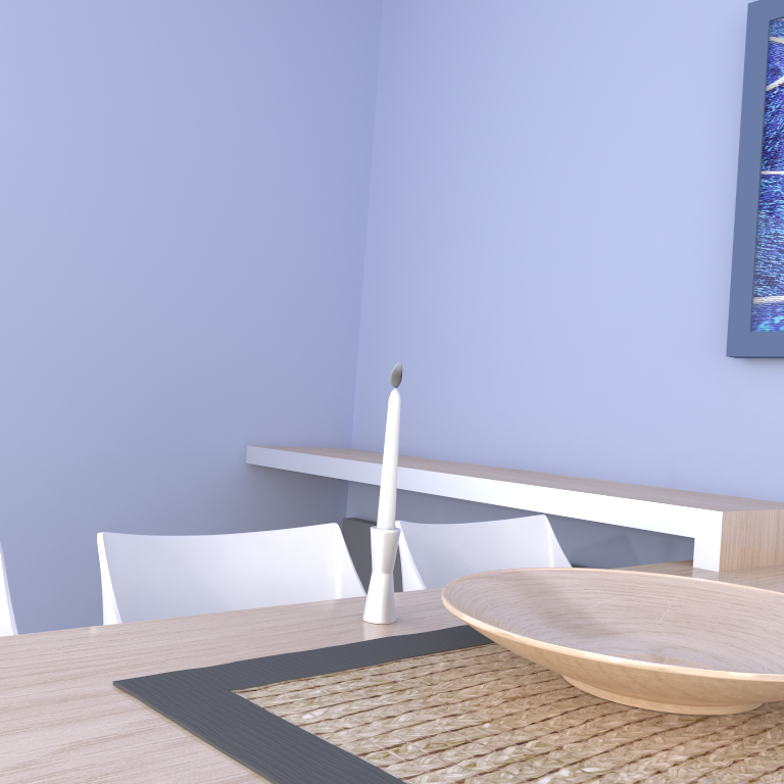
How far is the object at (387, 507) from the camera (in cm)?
121.6
